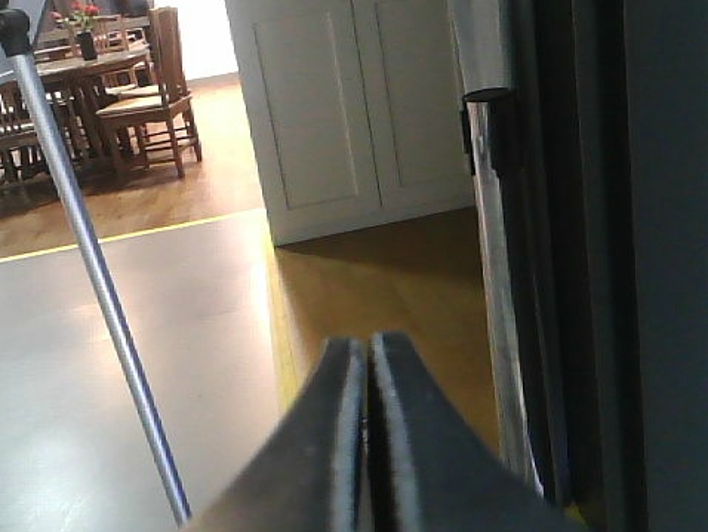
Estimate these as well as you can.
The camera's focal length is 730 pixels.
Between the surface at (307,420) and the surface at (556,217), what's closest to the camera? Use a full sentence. Of the surface at (556,217) and the surface at (307,420), the one nearer the lens is the surface at (307,420).
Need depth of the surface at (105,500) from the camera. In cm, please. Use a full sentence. From where the picture was taken, the surface at (105,500) is about 173.4 cm away.
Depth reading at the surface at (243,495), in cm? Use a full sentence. Seen from the camera, the surface at (243,495) lies at a depth of 7.7 cm.
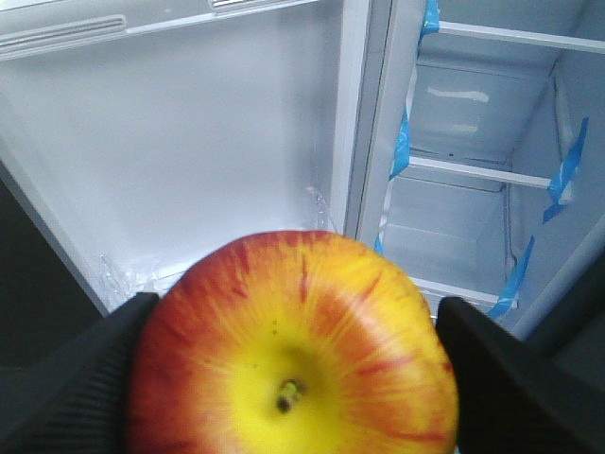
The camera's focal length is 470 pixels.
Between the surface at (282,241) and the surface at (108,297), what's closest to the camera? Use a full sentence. Of the surface at (108,297) and the surface at (282,241), the one nearer the lens is the surface at (282,241).
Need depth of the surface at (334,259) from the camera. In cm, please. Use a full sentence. From where the picture was taken, the surface at (334,259) is about 9.8 cm away.
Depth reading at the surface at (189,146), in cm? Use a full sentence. Seen from the camera, the surface at (189,146) lies at a depth of 47.8 cm.
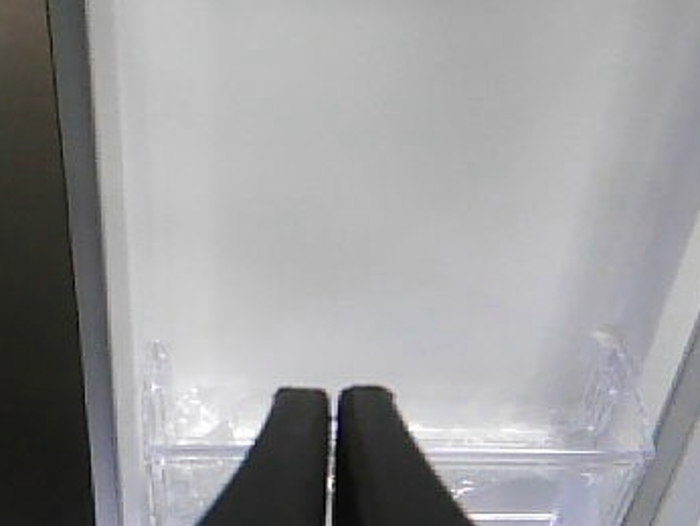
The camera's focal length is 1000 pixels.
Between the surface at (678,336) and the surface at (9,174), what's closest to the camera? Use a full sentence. Of the surface at (9,174) and the surface at (678,336), the one nearer the lens is the surface at (678,336).
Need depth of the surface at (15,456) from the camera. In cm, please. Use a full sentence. From where the picture was taken, the surface at (15,456) is about 144.6 cm away.
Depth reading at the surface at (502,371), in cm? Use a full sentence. Seen from the camera, the surface at (502,371) lies at a depth of 60.2 cm.
